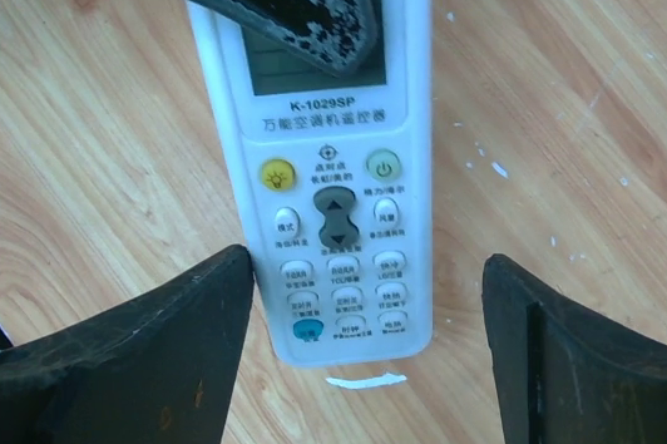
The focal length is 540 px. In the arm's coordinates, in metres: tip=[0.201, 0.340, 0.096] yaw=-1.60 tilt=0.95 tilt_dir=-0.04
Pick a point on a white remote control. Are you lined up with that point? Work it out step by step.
White remote control: pixel (324, 136)
Where the gripper would land if lowered vertically: (365, 261)
Gap right in the image ≈ -0.008 m
Gap up in the image ≈ 0.030 m
Image right, in the arm's axes = (cos(yaw), sin(yaw)) = (cos(-1.60), sin(-1.60)) = (-0.029, -1.000)
Image up, in the arm's axes = (-sin(yaw), cos(yaw)) = (1.000, -0.029)
Move = gap right × image right + gap up × image up = -0.008 × (-0.029, -1.000) + 0.030 × (1.000, -0.029) = (0.030, 0.007) m
Goal = tip + move = (0.201, 0.340) + (0.030, 0.007) = (0.231, 0.347) m
Distance to move = √(0.030² + 0.007²) = 0.031 m
Lined up (within 0.02 m)? 0.031 ≥ 0.02, so no
